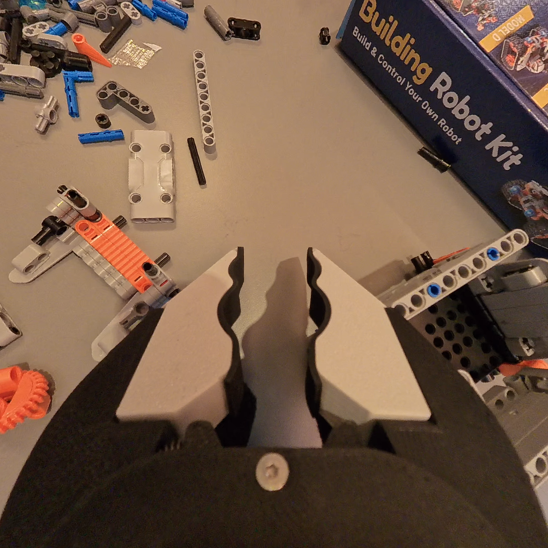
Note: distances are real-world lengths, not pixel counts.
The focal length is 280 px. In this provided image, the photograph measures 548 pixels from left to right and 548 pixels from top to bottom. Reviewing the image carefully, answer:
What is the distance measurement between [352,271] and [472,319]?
0.225 ft

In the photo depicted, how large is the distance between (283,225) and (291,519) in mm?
152

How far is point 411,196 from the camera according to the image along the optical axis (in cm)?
19.9

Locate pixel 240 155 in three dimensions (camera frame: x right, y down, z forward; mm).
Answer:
(-21, -77, 185)

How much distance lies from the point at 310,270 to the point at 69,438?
9.8 centimetres

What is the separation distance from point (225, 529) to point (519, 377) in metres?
0.166

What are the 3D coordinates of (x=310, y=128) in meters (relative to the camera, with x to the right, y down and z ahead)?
(0.025, -0.101, 0.198)

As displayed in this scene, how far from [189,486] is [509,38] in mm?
252

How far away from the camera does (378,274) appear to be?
181mm

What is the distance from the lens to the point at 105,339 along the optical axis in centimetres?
14.4

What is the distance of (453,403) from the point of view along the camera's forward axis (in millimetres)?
64

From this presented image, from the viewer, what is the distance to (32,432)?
13.3 centimetres

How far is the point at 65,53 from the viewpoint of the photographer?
0.569 feet

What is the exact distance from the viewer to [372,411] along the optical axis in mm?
63

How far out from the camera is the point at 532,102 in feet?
0.503

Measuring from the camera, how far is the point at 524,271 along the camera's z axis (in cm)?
12.5

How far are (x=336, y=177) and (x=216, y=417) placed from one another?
0.168 metres

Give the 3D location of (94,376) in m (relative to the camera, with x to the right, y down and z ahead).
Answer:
(-0.045, 0.025, 0.070)
